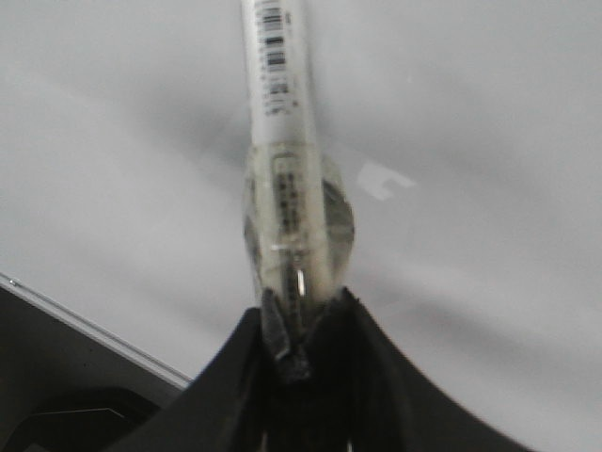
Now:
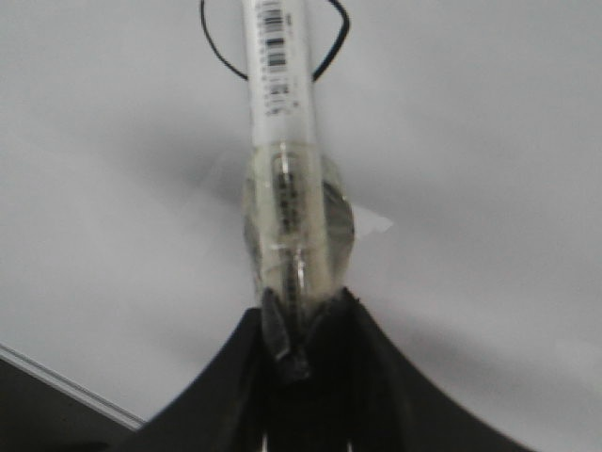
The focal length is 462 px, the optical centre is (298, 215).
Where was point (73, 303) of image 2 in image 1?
[101, 246]
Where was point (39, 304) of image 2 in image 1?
[64, 246]
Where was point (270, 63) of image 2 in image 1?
moved
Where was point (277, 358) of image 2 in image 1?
on the gripper
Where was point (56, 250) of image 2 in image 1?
[84, 189]
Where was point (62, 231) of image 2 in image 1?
[90, 167]
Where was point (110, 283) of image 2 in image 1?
[141, 225]
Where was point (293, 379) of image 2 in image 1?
on the gripper
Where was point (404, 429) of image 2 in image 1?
on the gripper
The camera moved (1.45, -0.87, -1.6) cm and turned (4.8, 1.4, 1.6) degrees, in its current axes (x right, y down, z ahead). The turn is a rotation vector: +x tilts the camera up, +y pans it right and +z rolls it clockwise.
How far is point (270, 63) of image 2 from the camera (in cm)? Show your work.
In image 1: it moved, so can't triangulate
Depth by eye ≈ 12.6 cm
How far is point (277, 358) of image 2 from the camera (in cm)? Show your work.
In image 1: it moves with the camera, so can't triangulate
Depth by eye ≈ 8.8 cm
